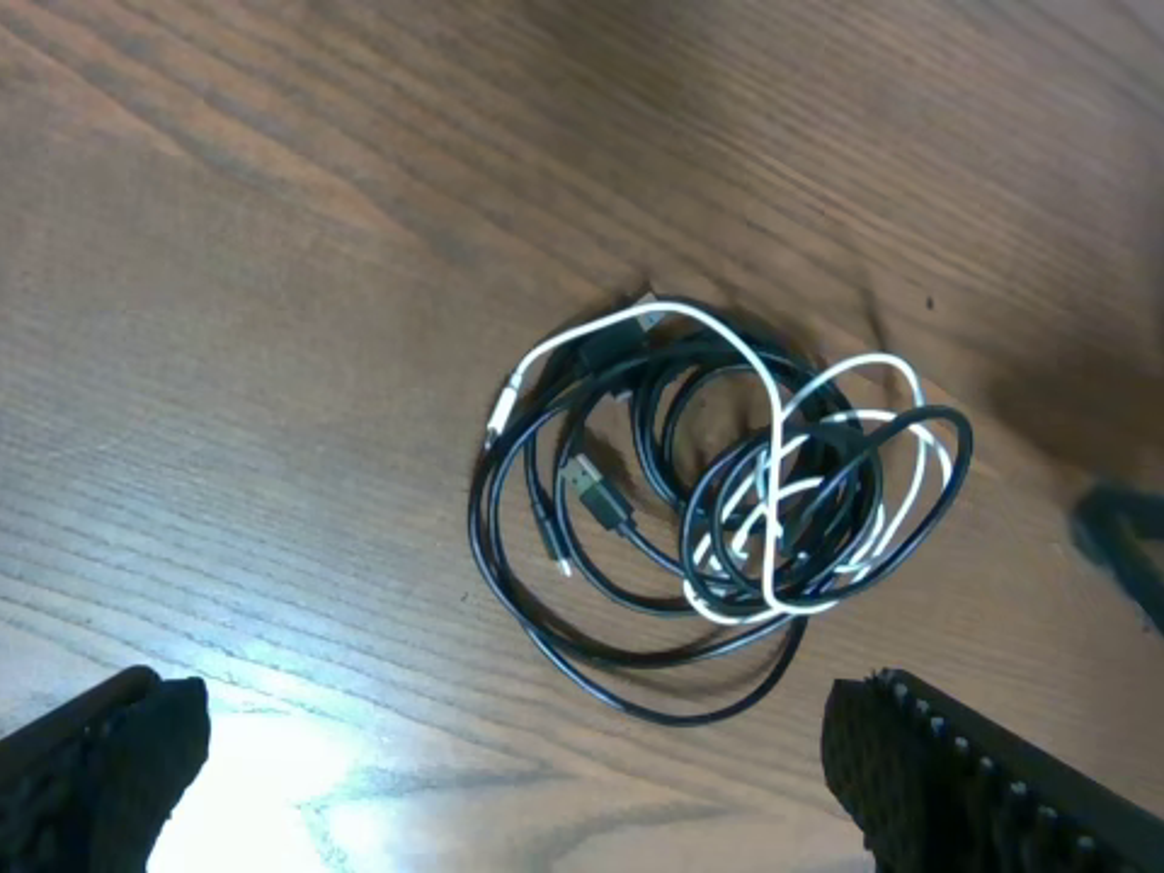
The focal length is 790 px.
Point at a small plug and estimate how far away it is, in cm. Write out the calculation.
Position in the image: (597, 493)
Edge pixels: (567, 462), (623, 522)
Size in the image = √((623 − 567)² + (522 − 462)²) = 82 px
Actual size ≈ 3.4 cm
Distance from the camera = focal length × actual size ÷ size in the image = 790 × 3.4 ÷ 82 = 32.8 cm
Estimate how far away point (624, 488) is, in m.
0.327
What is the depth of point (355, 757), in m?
0.305
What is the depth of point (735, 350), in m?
0.328
